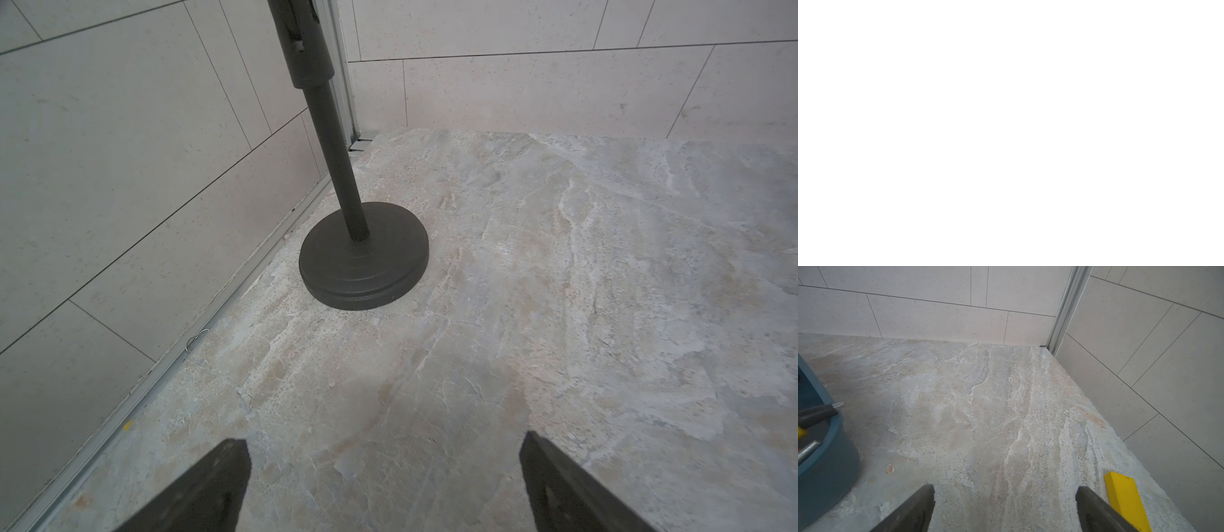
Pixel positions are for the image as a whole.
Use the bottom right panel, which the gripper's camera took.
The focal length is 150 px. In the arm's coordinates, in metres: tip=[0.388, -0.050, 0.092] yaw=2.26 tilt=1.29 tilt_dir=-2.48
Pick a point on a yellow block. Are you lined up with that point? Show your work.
Yellow block: at (1125, 495)
Spot straight below the gripper: (994, 524)
Error right in the picture: about 0.153 m
Error up in the picture: about 0.030 m
Picture right, in the arm's axes = (cos(yaw), sin(yaw)) = (cos(2.26), sin(2.26)) = (-0.636, 0.772)
Picture up, in the arm's axes = (-sin(yaw), cos(yaw)) = (-0.772, -0.636)
Move = error right * picture right + error up * picture up = 0.153 * (-0.636, 0.772) + 0.030 * (-0.772, -0.636) = (-0.120, 0.099) m
New position = tip + move = (0.388, -0.050) + (-0.120, 0.099) = (0.268, 0.049) m
Length of the move = sqrt((-0.120)^2 + 0.099^2) = 0.156 m
Lined up (within 0.02 m)? 0.156 >= 0.02, so no
